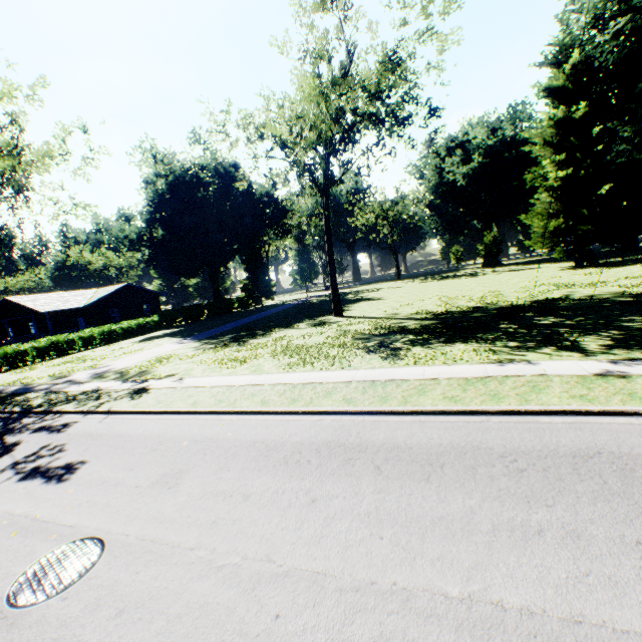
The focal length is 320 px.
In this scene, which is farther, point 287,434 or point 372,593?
point 287,434

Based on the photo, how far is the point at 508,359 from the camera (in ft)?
34.2

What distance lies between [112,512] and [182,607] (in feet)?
9.62

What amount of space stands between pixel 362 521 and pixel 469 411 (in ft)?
12.9

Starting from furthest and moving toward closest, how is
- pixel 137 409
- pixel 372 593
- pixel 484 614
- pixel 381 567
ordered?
pixel 137 409, pixel 381 567, pixel 372 593, pixel 484 614

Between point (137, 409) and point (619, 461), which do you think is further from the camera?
point (137, 409)

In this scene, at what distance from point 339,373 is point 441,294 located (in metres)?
22.9

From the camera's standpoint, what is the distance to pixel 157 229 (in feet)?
136

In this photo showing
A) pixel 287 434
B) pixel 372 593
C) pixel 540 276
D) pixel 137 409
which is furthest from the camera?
pixel 540 276

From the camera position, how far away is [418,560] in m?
3.96

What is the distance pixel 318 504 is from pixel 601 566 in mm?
3560

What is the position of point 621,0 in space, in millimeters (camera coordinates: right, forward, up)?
(26002, 27781, 27738)

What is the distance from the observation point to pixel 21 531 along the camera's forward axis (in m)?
5.73

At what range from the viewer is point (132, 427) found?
9773 mm

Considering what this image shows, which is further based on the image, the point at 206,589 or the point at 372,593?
the point at 206,589

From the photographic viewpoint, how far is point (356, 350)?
48.3ft

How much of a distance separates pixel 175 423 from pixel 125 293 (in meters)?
40.9

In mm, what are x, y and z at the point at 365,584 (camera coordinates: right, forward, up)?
(523, 3762, -3086)

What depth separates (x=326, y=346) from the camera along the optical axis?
1634 centimetres

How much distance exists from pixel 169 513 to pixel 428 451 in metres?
4.81

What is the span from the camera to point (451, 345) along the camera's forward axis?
13070 millimetres

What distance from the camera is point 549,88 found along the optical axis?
3344 centimetres

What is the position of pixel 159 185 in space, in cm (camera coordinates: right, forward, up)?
(-1942, 3872, 1639)
